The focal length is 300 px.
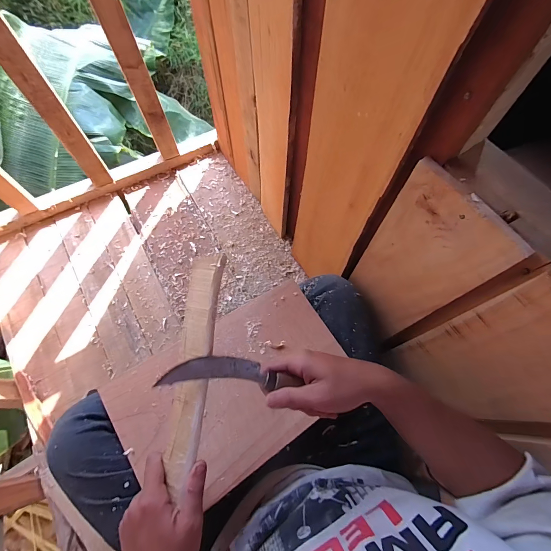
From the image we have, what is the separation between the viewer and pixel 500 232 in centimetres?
27.1

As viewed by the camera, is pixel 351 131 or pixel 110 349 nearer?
pixel 351 131

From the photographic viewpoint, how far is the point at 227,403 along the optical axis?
0.431 m

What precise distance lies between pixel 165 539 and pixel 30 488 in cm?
47.0

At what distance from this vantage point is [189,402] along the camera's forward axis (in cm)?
32.7

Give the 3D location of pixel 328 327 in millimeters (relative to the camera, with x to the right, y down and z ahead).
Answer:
(89, 87, 508)

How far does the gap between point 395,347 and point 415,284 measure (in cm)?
17.2

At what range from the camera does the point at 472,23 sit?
210 millimetres

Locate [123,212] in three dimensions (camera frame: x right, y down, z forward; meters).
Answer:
(-0.438, -0.182, 0.874)

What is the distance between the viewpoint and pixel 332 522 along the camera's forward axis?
354 millimetres

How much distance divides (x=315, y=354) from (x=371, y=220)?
0.208 m

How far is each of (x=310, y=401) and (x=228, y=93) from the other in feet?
2.149

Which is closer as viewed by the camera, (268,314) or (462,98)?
(462,98)

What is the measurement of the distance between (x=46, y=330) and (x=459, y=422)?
2.803 ft

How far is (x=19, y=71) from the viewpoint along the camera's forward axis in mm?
581

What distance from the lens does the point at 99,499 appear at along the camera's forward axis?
0.387 meters

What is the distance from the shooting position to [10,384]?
2.182ft

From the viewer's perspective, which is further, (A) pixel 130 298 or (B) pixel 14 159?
(B) pixel 14 159

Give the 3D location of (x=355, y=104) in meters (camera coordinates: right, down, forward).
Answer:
(0.093, -0.200, 0.355)

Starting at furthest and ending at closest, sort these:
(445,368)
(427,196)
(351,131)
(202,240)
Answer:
(202,240) → (445,368) → (351,131) → (427,196)

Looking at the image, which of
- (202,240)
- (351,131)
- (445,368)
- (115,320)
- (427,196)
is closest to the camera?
(427,196)

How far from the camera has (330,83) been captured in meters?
0.372

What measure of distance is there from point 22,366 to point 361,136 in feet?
2.759
